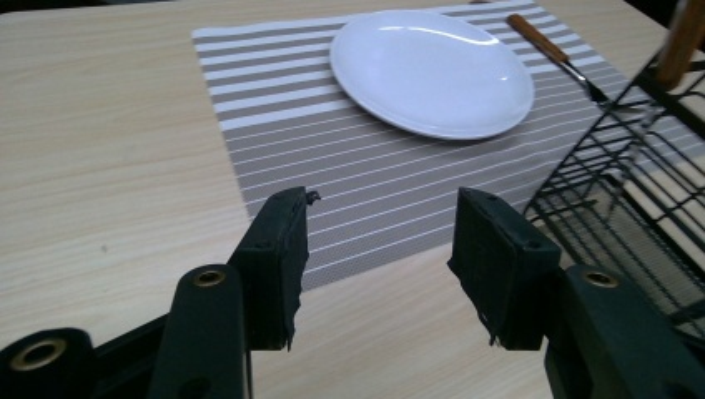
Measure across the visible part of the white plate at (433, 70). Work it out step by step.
Physical span ≈ 19.9 cm
Edges: (331, 48), (532, 101)
Apparent span = √((532 − 331)² + (101 − 48)²) = 208 px
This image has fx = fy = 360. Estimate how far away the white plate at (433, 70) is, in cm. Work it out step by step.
Distance = focal length × physical span / apparent span = 360 × 19.9 / 208 = 34.4 cm
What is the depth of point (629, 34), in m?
0.481
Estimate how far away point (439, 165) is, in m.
0.303
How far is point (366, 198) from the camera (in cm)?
27.4
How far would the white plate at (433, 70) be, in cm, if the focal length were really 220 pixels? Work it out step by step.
Distance = focal length × physical span / apparent span = 220 × 19.9 / 208 = 21.0 cm
